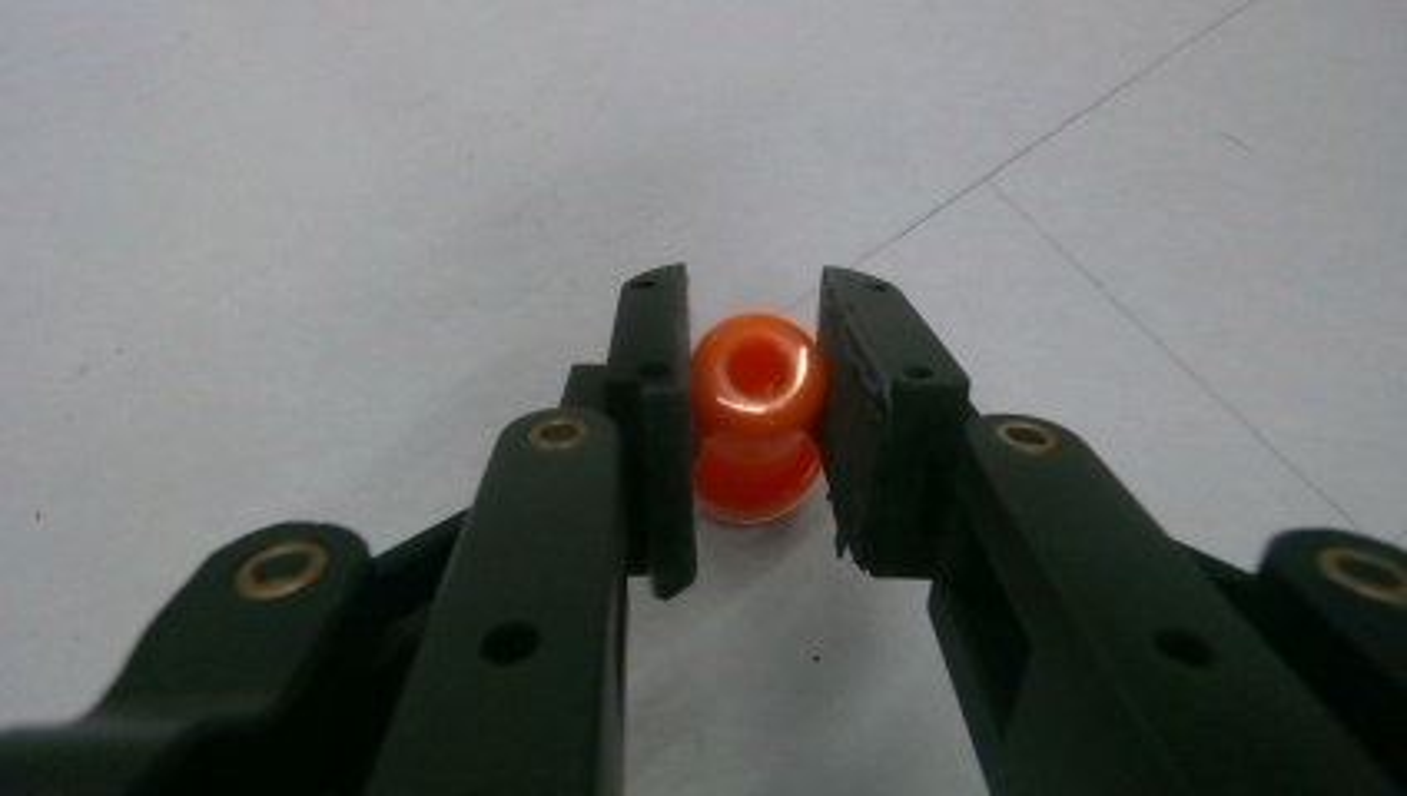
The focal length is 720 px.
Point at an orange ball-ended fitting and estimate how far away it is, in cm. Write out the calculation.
Pixel: (758, 366)
Edge pixels: (758, 316), (758, 522)
Size in the image = 522 − 316 = 206 px
Physical size ≈ 3.1 cm
Depth = focal length × physical size / size in the image = 720 × 3.1 / 206 = 10.8 cm
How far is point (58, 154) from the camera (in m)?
0.15
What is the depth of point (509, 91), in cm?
15.5
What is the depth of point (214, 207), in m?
0.15
